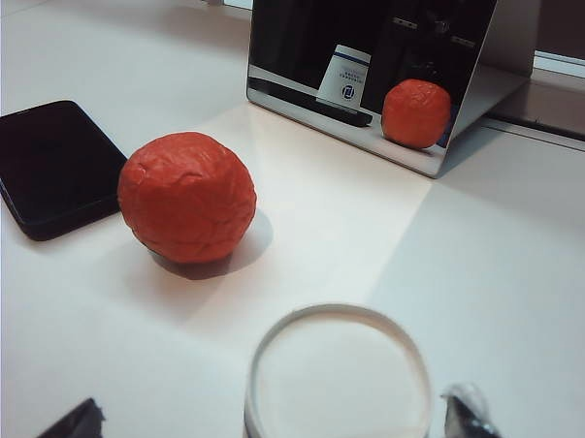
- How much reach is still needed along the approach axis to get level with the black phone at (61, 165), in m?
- 0.230 m.
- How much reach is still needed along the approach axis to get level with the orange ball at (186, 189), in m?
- 0.137 m.
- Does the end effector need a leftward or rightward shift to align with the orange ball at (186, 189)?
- Left.
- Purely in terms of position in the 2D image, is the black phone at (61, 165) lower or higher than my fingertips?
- Higher.
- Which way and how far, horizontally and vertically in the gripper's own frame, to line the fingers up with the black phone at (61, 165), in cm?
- Left 17.8 cm; down 4.4 cm.
